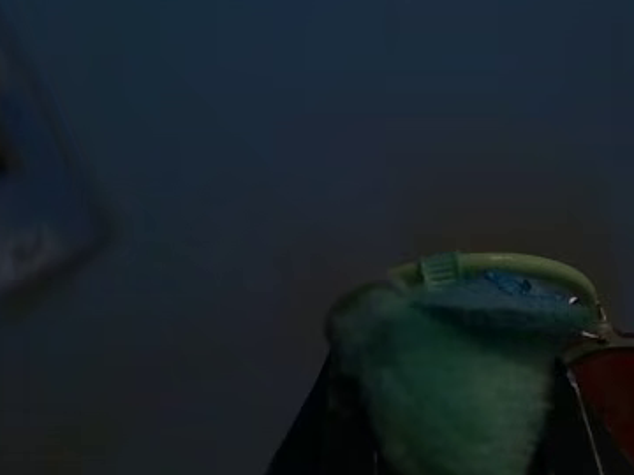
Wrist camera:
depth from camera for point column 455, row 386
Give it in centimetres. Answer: Depth: 7.7 centimetres.
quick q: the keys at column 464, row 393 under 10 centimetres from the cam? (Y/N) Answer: Y
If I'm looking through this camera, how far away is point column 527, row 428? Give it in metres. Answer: Point column 527, row 428 sits about 0.076 metres away.
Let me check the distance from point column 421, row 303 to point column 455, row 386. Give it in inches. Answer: I'd say 0.4 inches.
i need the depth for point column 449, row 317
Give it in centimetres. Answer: I'd say 8.1 centimetres.
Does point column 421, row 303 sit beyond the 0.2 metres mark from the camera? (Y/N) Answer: N
